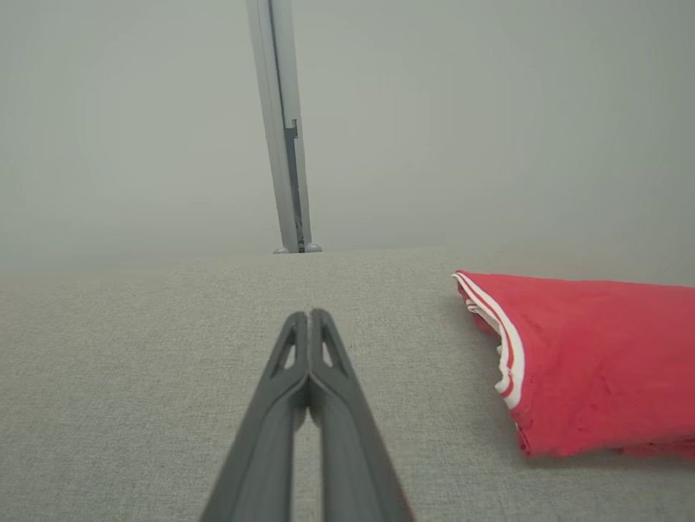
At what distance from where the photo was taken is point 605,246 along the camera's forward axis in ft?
2.846

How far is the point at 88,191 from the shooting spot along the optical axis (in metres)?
0.735

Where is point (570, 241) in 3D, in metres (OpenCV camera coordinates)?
(0.488, -0.042, 0.851)

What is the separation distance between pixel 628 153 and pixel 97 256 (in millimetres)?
1181

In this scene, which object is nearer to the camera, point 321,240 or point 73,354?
point 73,354

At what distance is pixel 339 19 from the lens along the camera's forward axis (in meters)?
0.641

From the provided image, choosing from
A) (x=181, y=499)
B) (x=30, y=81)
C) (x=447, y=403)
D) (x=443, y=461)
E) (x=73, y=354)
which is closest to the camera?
(x=181, y=499)

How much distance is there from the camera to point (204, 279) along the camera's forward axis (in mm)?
433

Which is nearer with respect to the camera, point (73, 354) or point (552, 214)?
point (73, 354)

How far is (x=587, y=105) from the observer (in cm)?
72.7

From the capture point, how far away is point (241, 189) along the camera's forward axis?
2.488 feet

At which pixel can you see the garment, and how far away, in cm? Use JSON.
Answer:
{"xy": [616, 367], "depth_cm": 23.0}

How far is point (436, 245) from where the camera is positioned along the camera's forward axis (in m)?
0.849

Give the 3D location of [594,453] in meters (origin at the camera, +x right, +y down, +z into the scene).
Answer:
(0.156, 0.122, 0.232)

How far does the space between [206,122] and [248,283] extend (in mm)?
436

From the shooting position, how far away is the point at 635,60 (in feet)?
2.278

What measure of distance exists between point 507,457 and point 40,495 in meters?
0.308

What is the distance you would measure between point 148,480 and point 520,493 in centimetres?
23.3
